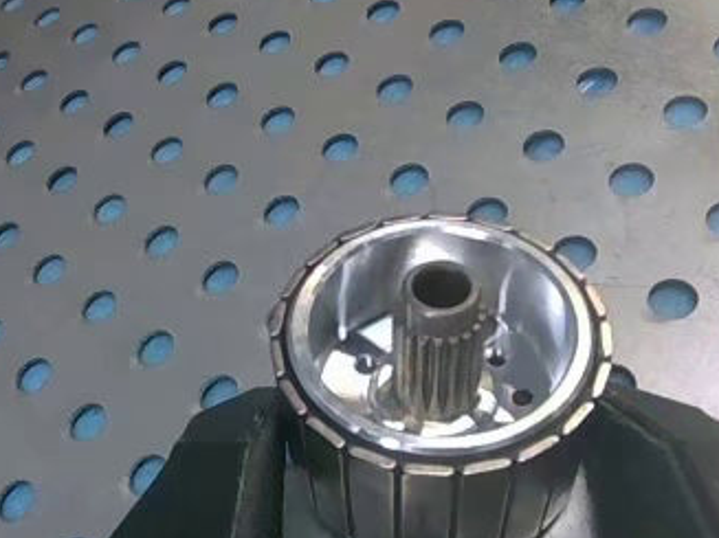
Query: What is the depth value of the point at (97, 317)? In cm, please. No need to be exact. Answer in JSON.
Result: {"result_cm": 14}
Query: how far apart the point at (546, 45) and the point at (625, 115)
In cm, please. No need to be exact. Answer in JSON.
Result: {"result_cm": 2}
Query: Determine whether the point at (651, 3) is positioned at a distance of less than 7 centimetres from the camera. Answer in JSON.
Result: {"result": false}
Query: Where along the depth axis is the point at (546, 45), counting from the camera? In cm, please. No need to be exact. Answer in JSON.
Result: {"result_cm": 15}
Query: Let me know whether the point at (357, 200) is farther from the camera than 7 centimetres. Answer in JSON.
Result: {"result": true}
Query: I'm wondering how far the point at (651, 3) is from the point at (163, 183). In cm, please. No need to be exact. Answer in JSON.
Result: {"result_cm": 9}
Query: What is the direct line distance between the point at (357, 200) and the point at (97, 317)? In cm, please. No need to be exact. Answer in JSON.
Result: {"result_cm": 5}
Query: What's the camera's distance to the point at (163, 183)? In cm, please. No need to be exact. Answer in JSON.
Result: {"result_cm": 15}
